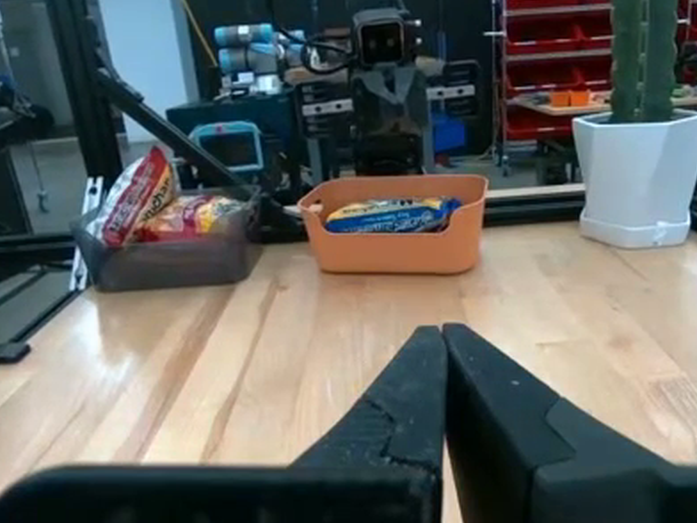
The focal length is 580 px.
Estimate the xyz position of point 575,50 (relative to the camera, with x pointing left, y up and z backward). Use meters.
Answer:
(-1.687, 1.567, -4.123)

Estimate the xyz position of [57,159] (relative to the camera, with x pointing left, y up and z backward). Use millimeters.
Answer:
(2076, 735, -4193)

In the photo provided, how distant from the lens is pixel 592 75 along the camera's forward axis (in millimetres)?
4167

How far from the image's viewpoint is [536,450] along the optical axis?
0.197 ft

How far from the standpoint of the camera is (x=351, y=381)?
0.431 meters

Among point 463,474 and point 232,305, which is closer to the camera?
point 463,474

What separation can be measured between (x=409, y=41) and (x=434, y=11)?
411.5 centimetres

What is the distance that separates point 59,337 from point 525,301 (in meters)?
0.441

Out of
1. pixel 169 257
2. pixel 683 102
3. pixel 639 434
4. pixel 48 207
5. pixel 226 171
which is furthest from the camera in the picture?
pixel 48 207

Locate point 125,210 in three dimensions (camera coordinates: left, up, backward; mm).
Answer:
(242, 56, -636)

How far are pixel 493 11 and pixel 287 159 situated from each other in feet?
7.793

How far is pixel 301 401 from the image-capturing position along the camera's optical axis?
41.6cm

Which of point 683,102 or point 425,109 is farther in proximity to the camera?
point 683,102

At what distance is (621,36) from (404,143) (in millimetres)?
266

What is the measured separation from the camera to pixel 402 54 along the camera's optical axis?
55.6cm

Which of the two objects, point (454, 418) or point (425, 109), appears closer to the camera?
point (454, 418)

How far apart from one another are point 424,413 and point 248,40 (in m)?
2.998

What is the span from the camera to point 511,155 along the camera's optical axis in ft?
14.603

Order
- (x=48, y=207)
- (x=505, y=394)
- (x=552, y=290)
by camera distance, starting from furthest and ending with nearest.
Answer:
(x=48, y=207) > (x=552, y=290) > (x=505, y=394)

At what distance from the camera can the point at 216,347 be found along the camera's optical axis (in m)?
0.506

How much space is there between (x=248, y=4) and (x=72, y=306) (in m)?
4.051

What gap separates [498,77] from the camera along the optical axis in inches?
168.77

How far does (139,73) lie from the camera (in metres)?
4.285
